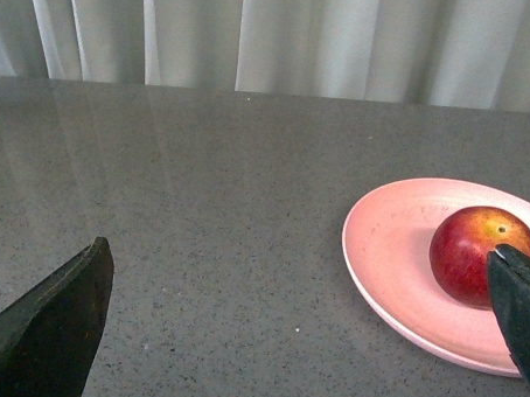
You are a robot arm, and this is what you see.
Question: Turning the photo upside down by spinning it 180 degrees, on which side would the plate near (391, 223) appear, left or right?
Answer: Left

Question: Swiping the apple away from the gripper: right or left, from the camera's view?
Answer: Right

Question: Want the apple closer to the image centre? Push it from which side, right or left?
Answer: Right

